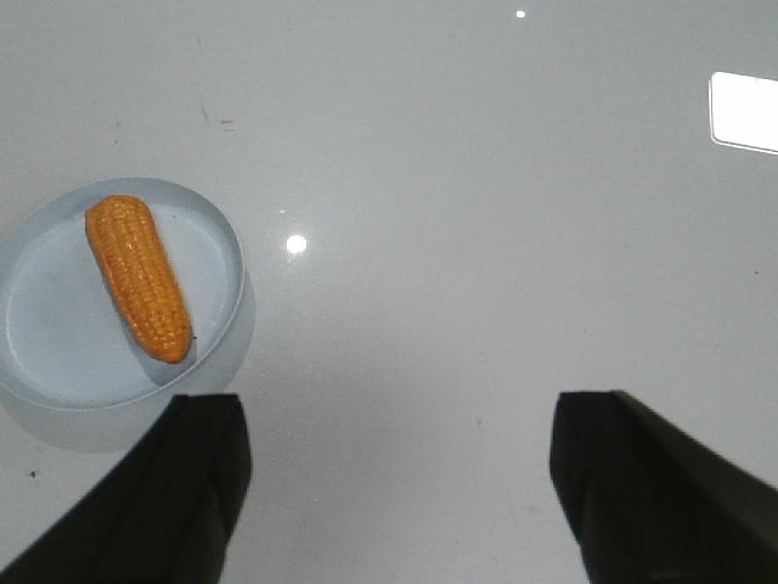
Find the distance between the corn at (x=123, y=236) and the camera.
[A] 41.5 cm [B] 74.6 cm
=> [A]
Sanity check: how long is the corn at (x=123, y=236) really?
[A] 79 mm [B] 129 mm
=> [B]
